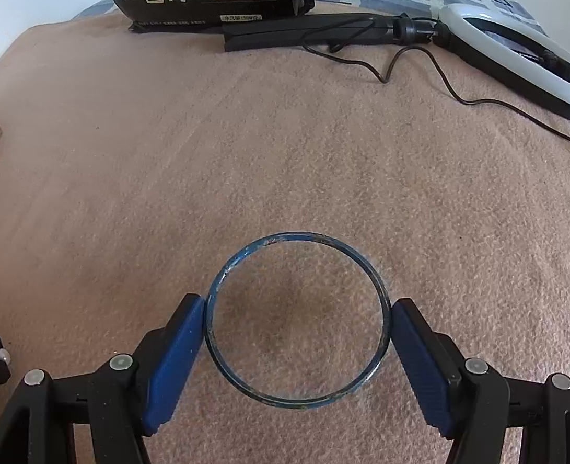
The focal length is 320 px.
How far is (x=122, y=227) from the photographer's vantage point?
16.5 cm

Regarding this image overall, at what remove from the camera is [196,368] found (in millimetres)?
125

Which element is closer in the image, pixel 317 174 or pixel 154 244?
pixel 154 244

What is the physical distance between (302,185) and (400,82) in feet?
0.459

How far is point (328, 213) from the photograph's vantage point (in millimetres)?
164

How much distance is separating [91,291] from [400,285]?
0.507 feet

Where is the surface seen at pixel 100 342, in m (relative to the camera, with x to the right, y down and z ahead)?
(-0.089, 0.054, 0.130)

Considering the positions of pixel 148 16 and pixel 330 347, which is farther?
pixel 148 16

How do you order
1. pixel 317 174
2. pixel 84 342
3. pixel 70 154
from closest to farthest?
1. pixel 84 342
2. pixel 317 174
3. pixel 70 154

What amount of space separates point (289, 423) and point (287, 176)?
0.414ft

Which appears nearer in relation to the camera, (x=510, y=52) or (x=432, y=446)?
(x=432, y=446)

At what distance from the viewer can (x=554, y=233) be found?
149 millimetres

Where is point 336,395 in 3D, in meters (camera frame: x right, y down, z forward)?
(0.018, 0.060, 0.107)

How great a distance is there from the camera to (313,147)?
19.1 centimetres

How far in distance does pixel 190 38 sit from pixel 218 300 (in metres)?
0.285

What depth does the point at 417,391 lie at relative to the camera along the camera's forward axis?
3.28 inches

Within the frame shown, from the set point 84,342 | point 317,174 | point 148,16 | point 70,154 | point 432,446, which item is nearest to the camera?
point 432,446

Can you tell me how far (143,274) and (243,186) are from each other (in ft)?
0.235

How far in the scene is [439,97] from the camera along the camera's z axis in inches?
8.63

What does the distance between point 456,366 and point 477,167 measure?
15.4 centimetres

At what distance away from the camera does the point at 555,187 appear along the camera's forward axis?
0.169m

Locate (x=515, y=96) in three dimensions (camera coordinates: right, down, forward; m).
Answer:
(0.217, -0.125, 0.226)

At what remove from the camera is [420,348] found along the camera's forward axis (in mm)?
86
